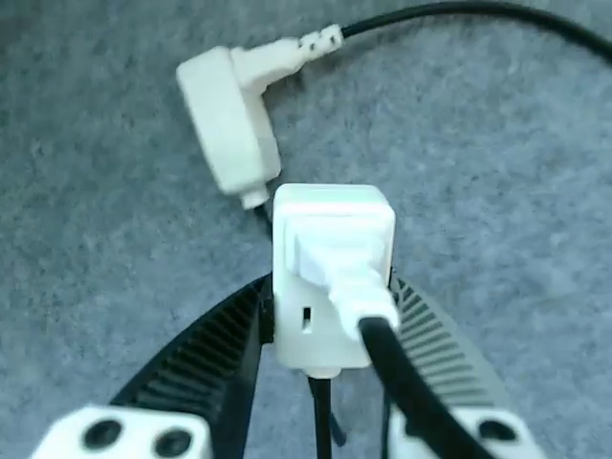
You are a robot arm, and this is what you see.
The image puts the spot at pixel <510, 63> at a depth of 15.6 cm.
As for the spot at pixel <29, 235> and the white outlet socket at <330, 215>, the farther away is the spot at pixel <29, 235>.
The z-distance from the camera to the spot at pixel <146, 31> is 17.9 cm.
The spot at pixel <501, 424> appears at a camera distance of 7.5 cm.
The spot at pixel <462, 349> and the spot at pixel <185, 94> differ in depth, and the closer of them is the spot at pixel <462, 349>.
